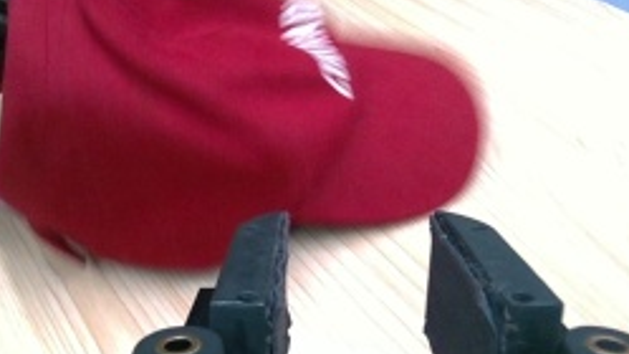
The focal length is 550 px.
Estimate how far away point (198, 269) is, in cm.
25.8
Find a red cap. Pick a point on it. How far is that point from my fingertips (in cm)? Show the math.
Where the fingertips would meet: at (355, 254), depth: about 11.2 cm
Red cap: at (200, 115), depth: about 22.6 cm
Ahead = object depth - fingertip depth = 22.6 - 11.2 = 11.4 cm
Right of the fingertips: about -5.5 cm
Down from the fingertips: about -5.0 cm
Distance = sqrt(ahead^2 + right^2 + down^2) = sqrt(11.4^2 + (-5.5)^2 + (-5.0)^2) = 13.6 cm
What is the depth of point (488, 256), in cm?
8.6
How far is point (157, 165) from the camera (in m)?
0.228
